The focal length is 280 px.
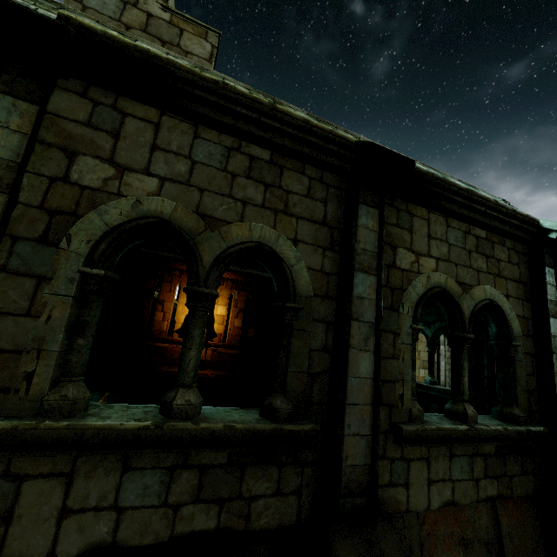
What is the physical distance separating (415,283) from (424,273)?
242mm

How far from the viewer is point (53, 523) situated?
6.86 feet

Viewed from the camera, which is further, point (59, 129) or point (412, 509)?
point (412, 509)

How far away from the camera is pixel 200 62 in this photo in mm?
4898

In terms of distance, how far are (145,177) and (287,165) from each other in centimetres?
160

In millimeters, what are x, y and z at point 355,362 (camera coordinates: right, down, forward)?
(866, 944, 3131)

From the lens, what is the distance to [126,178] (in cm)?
268

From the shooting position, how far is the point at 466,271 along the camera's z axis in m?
4.30

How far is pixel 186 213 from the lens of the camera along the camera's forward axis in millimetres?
2834

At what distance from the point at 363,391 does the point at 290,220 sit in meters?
2.11

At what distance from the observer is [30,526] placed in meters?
2.04

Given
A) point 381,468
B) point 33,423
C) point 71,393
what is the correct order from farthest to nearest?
point 381,468 → point 71,393 → point 33,423

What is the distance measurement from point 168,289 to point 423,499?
12919 millimetres

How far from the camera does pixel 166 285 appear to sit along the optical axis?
13.9 metres

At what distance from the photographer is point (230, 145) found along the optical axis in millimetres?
3141

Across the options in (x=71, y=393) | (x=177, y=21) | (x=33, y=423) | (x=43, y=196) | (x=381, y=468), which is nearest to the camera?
(x=33, y=423)

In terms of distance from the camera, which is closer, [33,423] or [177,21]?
[33,423]

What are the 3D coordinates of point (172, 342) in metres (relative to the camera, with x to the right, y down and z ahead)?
(-5.09, 3.08, 13.41)

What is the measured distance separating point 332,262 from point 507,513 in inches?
167

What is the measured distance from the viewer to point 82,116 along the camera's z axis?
2613 mm

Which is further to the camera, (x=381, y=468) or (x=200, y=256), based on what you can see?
(x=381, y=468)

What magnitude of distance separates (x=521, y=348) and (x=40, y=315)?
6.32 m

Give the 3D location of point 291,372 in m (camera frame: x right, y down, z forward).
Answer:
(0.13, 1.01, 2.97)
